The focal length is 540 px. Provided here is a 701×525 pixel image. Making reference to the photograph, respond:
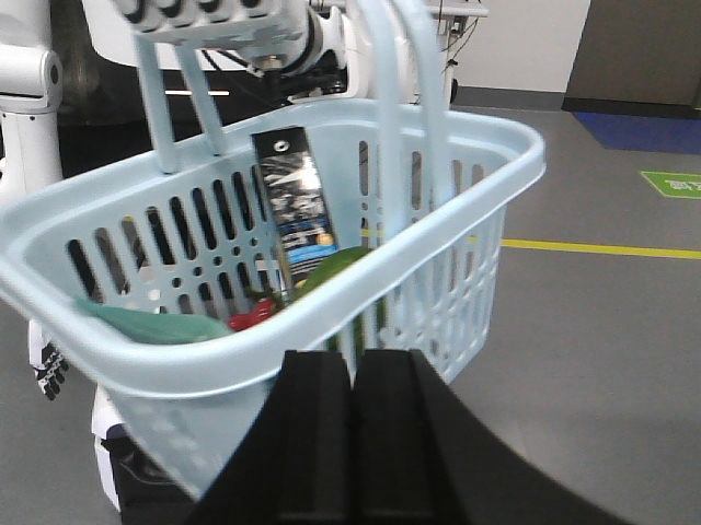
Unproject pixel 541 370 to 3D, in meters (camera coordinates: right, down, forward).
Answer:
(0.519, 0.331, 1.473)

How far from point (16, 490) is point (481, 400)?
104.3 cm

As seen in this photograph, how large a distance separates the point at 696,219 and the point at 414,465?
264.2 centimetres

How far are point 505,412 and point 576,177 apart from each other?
163.6 centimetres

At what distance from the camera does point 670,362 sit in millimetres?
1522

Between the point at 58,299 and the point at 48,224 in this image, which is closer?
the point at 58,299

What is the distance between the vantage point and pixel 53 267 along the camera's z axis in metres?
0.30

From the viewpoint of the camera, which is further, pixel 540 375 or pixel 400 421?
pixel 540 375

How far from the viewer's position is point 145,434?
10.63 inches

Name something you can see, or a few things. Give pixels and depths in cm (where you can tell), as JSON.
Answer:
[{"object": "dark snack box", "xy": [294, 208], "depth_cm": 42.5}, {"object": "teal pouch", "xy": [153, 325], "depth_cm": 27.1}, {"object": "green fruit", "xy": [329, 268]}]

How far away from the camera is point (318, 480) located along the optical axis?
0.246 feet

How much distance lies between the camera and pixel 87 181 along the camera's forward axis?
1.075ft

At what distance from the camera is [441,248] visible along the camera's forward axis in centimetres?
28.3

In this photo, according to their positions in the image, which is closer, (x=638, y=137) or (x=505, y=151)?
(x=505, y=151)

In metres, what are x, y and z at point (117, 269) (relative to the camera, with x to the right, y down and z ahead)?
(-0.144, 0.013, 0.338)

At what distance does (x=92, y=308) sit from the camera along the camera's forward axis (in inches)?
9.76

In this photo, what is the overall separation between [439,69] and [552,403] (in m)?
1.29

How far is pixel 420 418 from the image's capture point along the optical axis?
0.09 metres
